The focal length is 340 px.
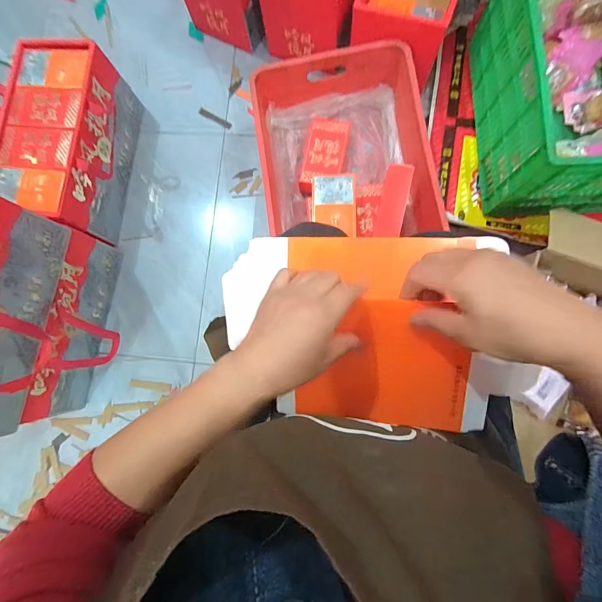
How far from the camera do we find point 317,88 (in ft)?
2.72

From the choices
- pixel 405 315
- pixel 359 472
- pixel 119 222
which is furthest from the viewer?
pixel 119 222

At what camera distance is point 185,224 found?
2.868ft

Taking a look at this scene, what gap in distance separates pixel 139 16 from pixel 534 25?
3.473ft

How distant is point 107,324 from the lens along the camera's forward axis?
2.761 ft

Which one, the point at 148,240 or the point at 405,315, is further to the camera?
the point at 148,240

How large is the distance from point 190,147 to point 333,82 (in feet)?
1.33

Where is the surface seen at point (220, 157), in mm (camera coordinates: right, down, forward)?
(-219, -385, 903)

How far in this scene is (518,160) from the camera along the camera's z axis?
0.68m

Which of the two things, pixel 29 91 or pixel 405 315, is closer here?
pixel 405 315

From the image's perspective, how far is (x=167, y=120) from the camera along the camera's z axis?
92.6 centimetres

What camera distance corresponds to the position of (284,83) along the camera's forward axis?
0.80 metres

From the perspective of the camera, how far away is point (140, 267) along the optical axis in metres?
0.86

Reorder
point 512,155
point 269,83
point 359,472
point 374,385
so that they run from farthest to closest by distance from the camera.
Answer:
point 269,83 > point 512,155 > point 374,385 > point 359,472

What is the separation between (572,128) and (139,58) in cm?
117.1

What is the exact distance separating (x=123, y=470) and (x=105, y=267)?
0.70 metres

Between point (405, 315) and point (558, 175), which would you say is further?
point (558, 175)

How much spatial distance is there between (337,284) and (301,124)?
740 millimetres

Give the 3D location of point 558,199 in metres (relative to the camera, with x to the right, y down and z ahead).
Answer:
(0.560, -0.223, 0.762)

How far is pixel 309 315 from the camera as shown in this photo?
26.8 centimetres

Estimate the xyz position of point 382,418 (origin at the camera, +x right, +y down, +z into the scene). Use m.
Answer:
(0.083, 0.121, 0.353)

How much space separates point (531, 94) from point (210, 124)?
740mm

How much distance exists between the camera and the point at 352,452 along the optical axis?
20.4 centimetres
